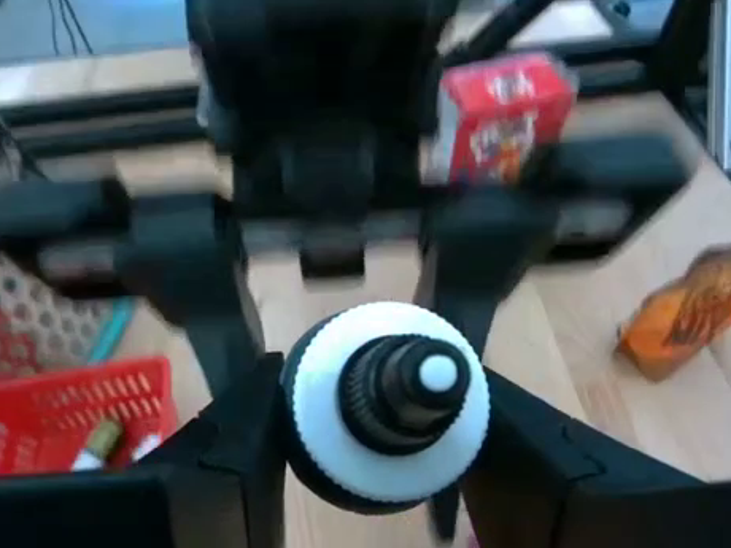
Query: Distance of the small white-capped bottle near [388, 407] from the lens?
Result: 0.065 m
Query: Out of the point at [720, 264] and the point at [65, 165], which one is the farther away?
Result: The point at [65, 165]
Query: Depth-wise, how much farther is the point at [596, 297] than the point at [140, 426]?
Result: 0.068 m
